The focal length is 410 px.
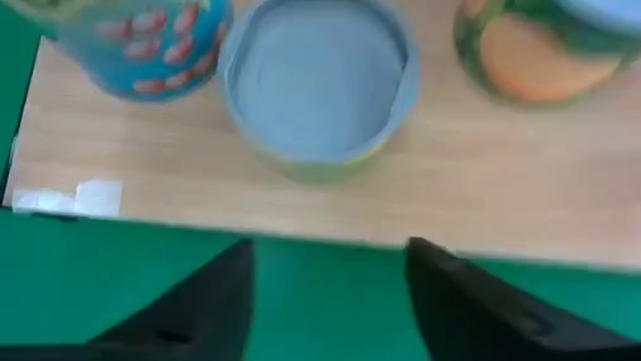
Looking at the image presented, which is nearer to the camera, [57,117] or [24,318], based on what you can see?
[57,117]

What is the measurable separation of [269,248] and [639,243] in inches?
5.93

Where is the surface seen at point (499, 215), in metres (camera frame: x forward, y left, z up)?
(0.160, -0.068, -0.014)

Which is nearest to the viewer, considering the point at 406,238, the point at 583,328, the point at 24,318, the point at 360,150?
the point at 583,328

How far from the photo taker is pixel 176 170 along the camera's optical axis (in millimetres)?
160

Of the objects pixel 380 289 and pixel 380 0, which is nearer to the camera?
pixel 380 0

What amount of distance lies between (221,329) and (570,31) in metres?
0.123

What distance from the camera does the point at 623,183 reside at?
0.539 feet

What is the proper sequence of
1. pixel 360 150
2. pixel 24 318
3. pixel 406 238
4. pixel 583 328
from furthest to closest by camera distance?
1. pixel 24 318
2. pixel 406 238
3. pixel 360 150
4. pixel 583 328

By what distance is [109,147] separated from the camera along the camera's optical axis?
16.1cm

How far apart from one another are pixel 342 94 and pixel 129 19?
69 millimetres

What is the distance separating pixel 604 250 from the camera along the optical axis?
0.159 metres

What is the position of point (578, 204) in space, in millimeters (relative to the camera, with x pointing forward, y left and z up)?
(162, -99, -9)

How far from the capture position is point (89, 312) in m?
0.189

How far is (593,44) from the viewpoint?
0.122 meters

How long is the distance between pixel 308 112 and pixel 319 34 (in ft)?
0.095

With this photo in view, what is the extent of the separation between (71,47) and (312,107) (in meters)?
0.078

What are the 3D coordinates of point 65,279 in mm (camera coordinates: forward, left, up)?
(192, 124, -48)

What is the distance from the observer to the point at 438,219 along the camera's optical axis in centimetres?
15.9

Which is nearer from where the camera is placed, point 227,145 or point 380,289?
point 227,145

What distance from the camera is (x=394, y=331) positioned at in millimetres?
192

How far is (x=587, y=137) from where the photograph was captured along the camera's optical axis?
0.168 metres
